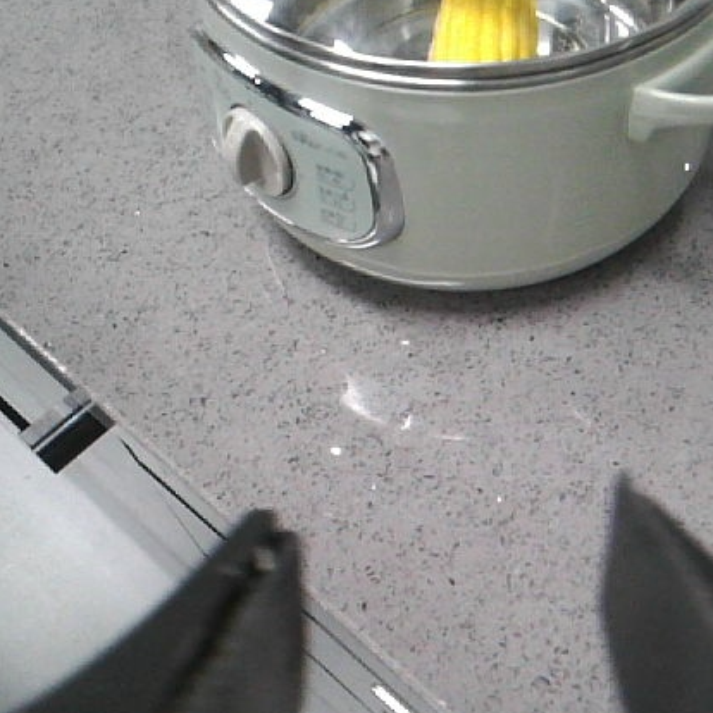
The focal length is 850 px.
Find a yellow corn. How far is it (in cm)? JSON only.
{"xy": [484, 24], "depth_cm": 38.2}
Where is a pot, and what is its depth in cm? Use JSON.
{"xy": [443, 176], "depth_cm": 32.5}
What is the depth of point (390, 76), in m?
0.297
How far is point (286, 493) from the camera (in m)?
0.355
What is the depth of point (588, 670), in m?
0.311
